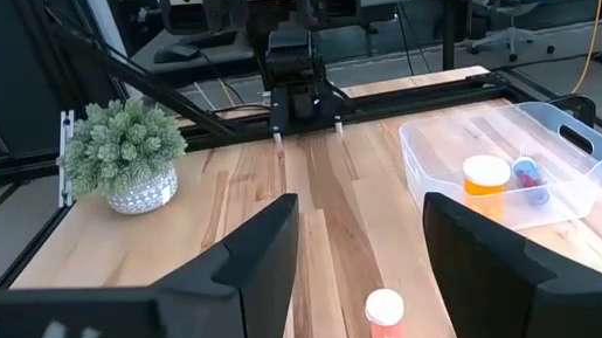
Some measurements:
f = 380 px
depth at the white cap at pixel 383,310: 10 inches
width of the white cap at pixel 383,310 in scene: 1 inch
